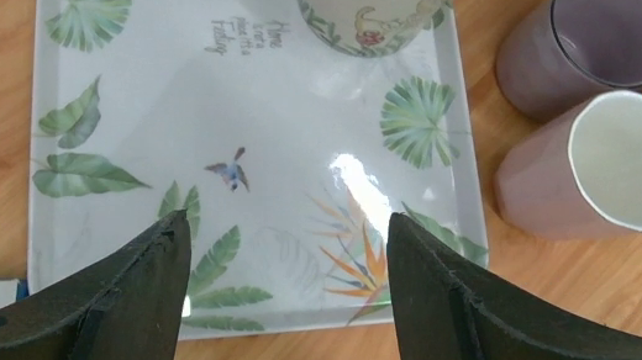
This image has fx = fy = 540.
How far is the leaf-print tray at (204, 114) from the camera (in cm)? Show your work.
Actual size ≈ 30.9 cm
Edges: (33, 99), (466, 99)
Size in the image = 466 - 33 = 433 px
Depth = focal length × actual size / size in the image = 540 × 30.9 / 433 = 38.5 cm
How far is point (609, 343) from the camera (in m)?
0.07
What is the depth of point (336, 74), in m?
0.40
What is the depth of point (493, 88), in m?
0.42
